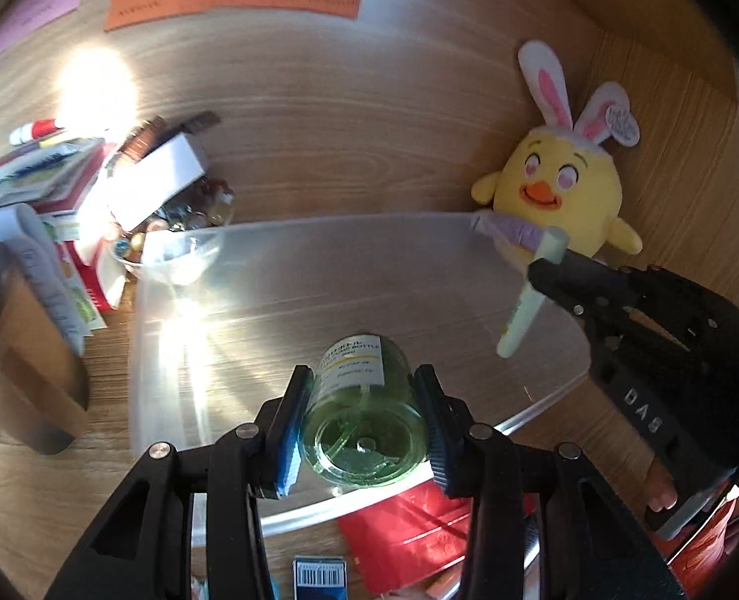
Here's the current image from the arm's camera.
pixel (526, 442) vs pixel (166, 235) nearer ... pixel (166, 235)
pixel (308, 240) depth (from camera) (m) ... 0.195
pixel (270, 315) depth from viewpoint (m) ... 0.218
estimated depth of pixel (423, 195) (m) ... 0.345
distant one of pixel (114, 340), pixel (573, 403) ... pixel (573, 403)
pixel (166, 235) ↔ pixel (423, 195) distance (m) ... 0.283
